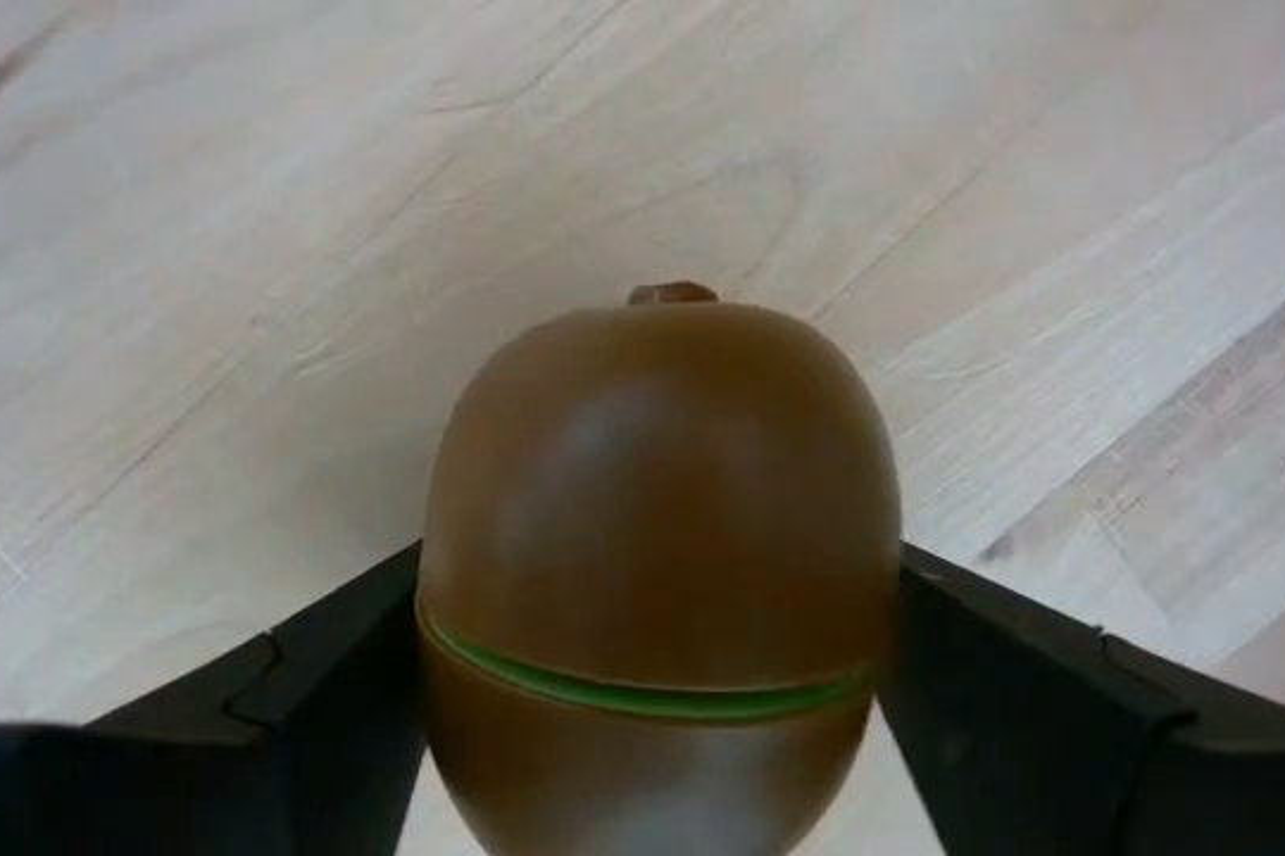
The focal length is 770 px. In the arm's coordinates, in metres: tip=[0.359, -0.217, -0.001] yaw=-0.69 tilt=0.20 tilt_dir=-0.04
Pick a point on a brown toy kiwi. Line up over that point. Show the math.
Brown toy kiwi: pixel (660, 567)
Going straight down, the gripper lands at: (635, 569)
Gap right in the picture ≈ -0.009 m (measured parallel to the ground, though from here the point appears right of the landing spot)
Gap up in the picture ≈ 0.019 m
Picture right, in the arm's axes = (cos(yaw), sin(yaw)) = (cos(-0.69), sin(-0.69)) = (0.771, -0.637)
Picture up, in the arm's axes = (-sin(yaw), cos(yaw)) = (0.637, 0.771)
Move = gap right · picture right + gap up · picture up = -0.009 · (0.771, -0.637) + 0.019 · (0.637, 0.771) = (0.005, 0.020) m
Target = tip + move = (0.359, -0.217) + (0.005, 0.020) = (0.364, -0.197) m
Distance to move = √(0.005² + 0.020²) = 0.021 m
Lined up already (within 0.02 m)? 0.021 ≥ 0.02, so no
